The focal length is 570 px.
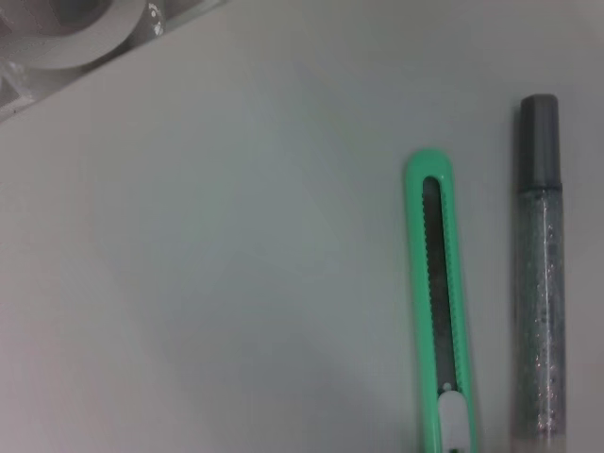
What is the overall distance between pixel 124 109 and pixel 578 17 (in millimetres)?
164

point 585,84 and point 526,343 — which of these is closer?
point 526,343

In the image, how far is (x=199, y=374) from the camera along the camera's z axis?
0.567 feet

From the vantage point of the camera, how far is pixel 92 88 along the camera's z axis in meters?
0.18

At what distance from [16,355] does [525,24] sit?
199 millimetres

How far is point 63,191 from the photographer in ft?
0.57

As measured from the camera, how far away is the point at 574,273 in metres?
0.20

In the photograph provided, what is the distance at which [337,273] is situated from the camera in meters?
0.18

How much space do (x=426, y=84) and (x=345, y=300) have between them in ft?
0.26

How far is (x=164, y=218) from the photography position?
0.18 m

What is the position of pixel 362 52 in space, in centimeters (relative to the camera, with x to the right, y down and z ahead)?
(1.9, -6.0, 19.6)

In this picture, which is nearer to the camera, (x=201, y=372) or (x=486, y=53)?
(x=201, y=372)

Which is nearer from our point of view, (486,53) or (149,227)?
(149,227)

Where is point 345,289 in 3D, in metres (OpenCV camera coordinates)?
(0.012, 0.020, 0.183)

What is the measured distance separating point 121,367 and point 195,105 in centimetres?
8.4

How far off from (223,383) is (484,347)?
0.277ft

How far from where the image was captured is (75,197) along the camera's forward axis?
17.5 cm

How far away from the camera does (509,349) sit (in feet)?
0.62

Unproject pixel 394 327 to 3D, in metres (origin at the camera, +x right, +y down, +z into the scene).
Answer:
(0.028, 0.032, 0.184)

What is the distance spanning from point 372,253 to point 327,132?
0.140 feet

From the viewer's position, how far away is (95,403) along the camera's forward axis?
16.7 cm
